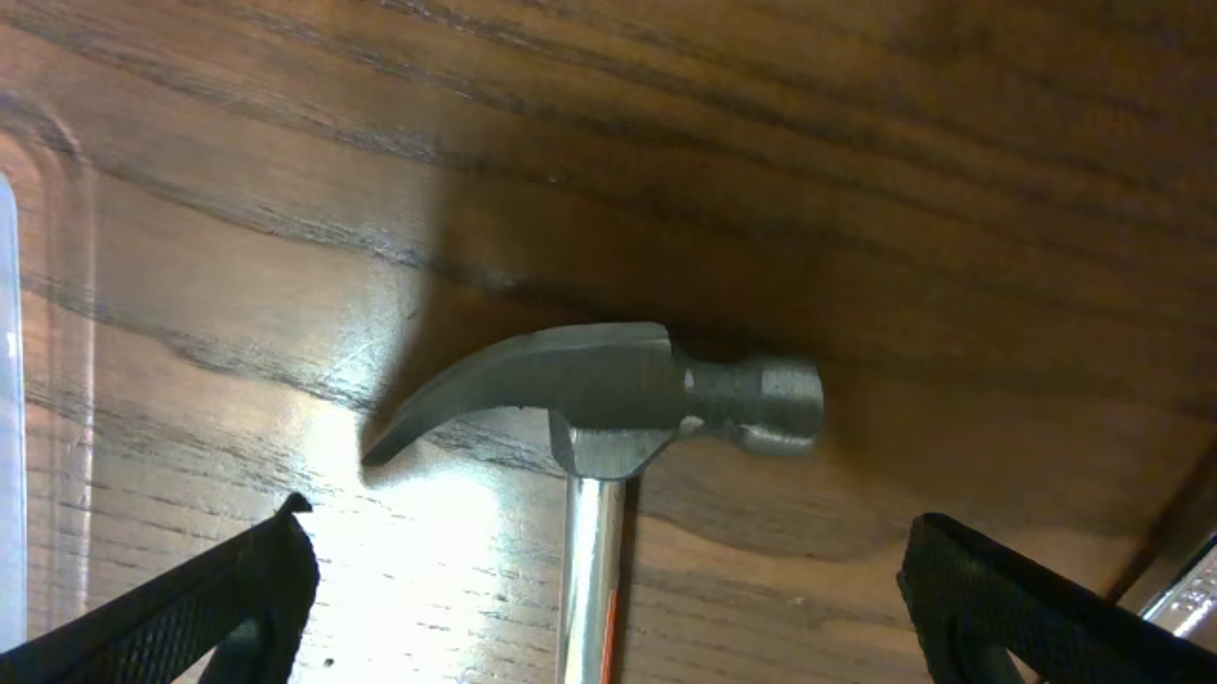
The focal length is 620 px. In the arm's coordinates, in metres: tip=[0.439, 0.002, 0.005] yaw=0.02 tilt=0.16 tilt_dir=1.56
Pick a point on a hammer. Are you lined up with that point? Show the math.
Hammer: at (628, 388)
Where the gripper would land: (602, 512)
Offset right in the picture ≈ 0.004 m
Offset up in the picture ≈ 0.028 m
Picture right, in the arm's axes = (cos(yaw), sin(yaw)) = (cos(0.02), sin(0.02)) = (1.000, 0.020)
Picture up, in the arm's axes = (-sin(yaw), cos(yaw)) = (-0.020, 1.000)
Move = offset right · picture right + offset up · picture up = 0.004 · (1.000, 0.020) + 0.028 · (-0.020, 1.000) = (0.003, 0.028) m
Goal = tip + move = (0.439, 0.002) + (0.003, 0.028) = (0.442, 0.030) m
Distance to move = √(0.003² + 0.028²) = 0.028 m
Lined up (within 0.02 m)? 0.028 ≥ 0.02, so no
